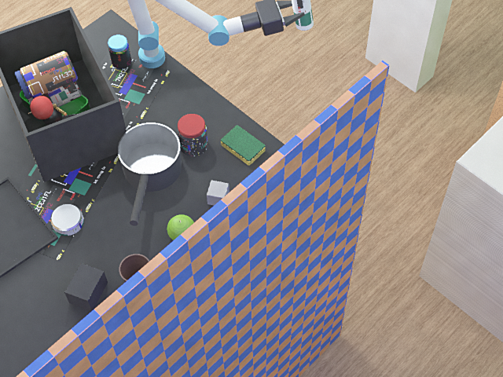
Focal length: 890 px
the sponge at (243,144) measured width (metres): 0.08
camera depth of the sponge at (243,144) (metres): 2.51
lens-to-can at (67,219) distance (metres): 2.37
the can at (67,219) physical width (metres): 0.08
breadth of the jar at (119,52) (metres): 0.06
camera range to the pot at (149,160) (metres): 2.51
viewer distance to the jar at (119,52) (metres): 2.63
